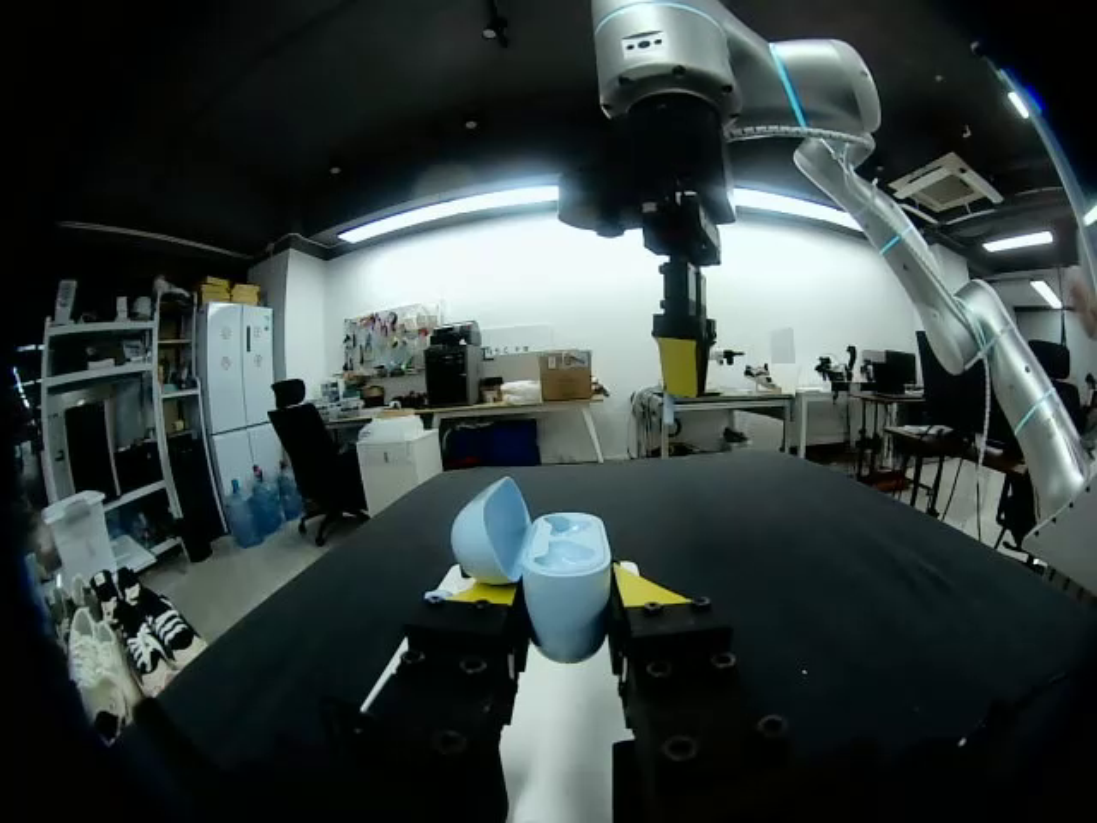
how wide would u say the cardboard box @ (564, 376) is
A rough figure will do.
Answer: 34 cm
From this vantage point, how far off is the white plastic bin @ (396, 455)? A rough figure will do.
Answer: 198 cm
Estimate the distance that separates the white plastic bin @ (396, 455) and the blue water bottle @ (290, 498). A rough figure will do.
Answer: 132 cm
